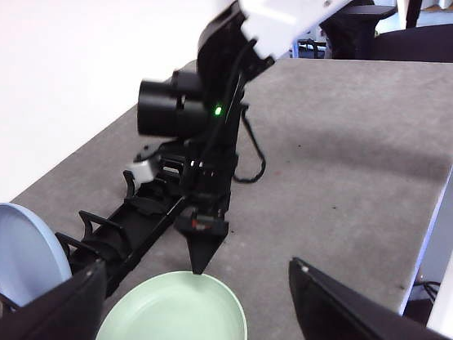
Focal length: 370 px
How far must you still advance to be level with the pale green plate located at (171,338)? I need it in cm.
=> 27.6
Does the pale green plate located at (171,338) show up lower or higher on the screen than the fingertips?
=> lower
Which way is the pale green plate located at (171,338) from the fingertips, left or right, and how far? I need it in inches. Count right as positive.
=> -1.4
